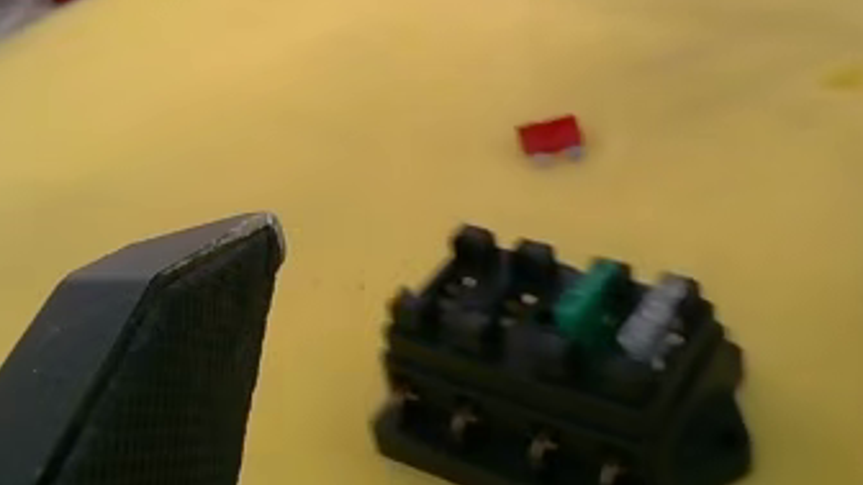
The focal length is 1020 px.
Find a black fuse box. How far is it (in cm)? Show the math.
Location: (561, 391)
Endpoints: (386, 347), (748, 435)
Span in pixels = √((748 - 386)² + (435 - 347)²) = 373 px
Actual span ≈ 7.4 cm
Distance = focal length × actual span / span in pixels = 1020 × 7.4 / 373 = 20.2 cm
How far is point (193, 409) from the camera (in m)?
0.077
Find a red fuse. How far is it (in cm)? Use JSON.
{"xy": [543, 139], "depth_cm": 30.4}
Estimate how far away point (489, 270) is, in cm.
22.0
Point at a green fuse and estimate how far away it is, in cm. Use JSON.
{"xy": [584, 319], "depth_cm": 19.1}
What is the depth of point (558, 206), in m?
0.282
